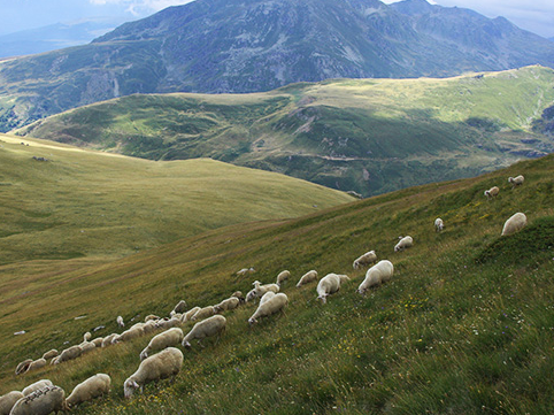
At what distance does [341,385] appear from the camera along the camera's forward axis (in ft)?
23.9

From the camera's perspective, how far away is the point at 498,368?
588cm

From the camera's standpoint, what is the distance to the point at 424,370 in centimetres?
648

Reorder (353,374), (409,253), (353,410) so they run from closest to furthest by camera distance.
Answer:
(353,410) < (353,374) < (409,253)

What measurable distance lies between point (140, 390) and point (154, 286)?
33327mm

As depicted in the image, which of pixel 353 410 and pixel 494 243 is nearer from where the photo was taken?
pixel 353 410

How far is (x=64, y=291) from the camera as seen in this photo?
57.2 metres

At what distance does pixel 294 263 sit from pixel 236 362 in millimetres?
22431

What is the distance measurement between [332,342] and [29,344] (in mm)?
36018

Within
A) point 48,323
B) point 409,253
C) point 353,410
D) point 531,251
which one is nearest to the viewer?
point 353,410

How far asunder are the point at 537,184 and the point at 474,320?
26.6 meters

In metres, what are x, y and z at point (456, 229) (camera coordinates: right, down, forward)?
(11.80, 1.40, 25.54)

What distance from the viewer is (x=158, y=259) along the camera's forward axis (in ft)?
216

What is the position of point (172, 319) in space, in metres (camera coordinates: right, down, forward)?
(-6.50, 6.92, 24.55)

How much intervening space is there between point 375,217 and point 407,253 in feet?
65.3

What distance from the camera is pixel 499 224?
2192 centimetres

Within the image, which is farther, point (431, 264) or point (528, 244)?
point (431, 264)

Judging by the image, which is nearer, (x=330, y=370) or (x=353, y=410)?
(x=353, y=410)

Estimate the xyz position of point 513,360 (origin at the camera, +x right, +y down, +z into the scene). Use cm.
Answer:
(355, 229, 601)

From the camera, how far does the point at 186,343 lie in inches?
634

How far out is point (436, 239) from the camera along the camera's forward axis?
992 inches

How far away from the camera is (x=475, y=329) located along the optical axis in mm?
7348

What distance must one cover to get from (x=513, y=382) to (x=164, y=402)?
8.10 meters
